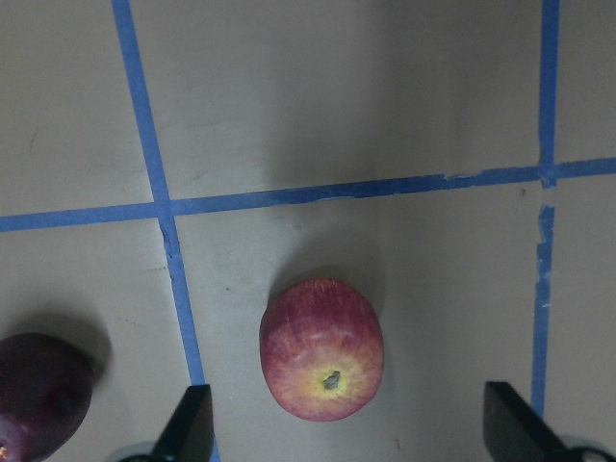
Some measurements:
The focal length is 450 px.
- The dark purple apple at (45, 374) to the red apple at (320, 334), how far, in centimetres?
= 16.5
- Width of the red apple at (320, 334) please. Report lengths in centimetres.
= 6.9
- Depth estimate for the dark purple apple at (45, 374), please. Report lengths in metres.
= 0.262
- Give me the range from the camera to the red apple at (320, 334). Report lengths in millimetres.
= 238
